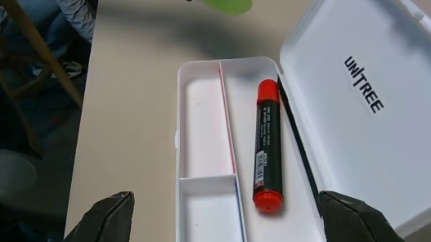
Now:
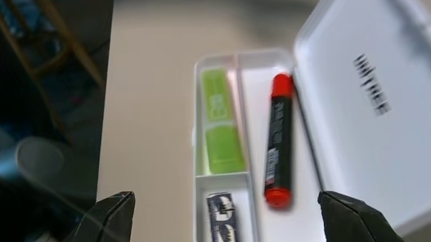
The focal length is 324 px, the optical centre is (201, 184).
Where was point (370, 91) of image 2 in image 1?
[362, 90]
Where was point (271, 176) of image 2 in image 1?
[261, 178]
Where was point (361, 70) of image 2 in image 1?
[350, 71]
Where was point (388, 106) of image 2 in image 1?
[381, 104]
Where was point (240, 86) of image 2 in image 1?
[225, 91]
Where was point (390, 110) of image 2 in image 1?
[383, 108]
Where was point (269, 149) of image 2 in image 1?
[257, 151]
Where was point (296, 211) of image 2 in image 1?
[288, 216]
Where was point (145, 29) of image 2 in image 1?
[126, 38]
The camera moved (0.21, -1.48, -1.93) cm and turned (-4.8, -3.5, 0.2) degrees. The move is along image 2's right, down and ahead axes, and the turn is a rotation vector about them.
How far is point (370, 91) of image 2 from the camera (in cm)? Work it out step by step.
Same point in image 1: (362, 90)
Lens distortion: small
Corrected for the turn = (362, 90) rotated by (4.8, 3.5, -0.2) degrees = (392, 55)
Parallax in y = 55 − 91 = -36 px
Pixels from centre = 55 − 184 = -129 px
Depth = (focal length × move down − pixels from centre × move ahead) / parallax = (324 × (-1.48) − (-129) × (-1.93)) / (-36) = (-479.52 − 248.97) / (-36) = -728.49 / (-36) = 20.2 cm
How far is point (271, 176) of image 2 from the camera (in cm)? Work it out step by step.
Same point in image 1: (261, 178)
Lens distortion: small
Corrected for the turn = (261, 178) rotated by (4.8, 3.5, -0.2) degrees = (282, 150)
Parallax in y = 150 − 176 = -26 px
Pixels from centre = 150 − 184 = -34 px
Depth = (focal length × move down − pixels from centre × move ahead) / parallax = (324 × (-1.48) − (-34) × (-1.93)) / (-26) = (-479.52 − 65.62) / (-26) = -545.14 / (-26) = 21.0 cm
